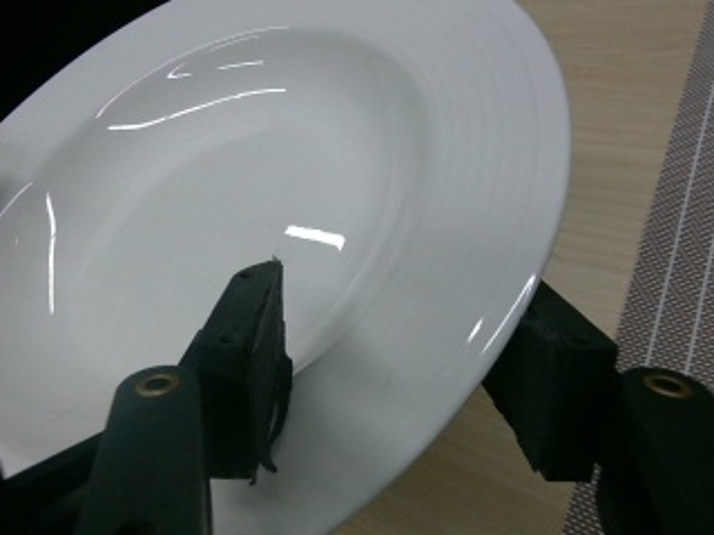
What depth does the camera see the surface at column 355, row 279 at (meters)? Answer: Around 0.123 meters.
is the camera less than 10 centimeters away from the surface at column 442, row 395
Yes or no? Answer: Yes.
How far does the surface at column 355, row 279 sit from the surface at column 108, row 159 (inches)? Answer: Around 4.6 inches.
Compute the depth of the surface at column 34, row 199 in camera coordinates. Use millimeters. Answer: Around 171 millimeters.
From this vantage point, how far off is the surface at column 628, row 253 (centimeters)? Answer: Around 21.9 centimeters.
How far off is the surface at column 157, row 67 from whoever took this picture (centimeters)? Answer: Around 18.4 centimeters.
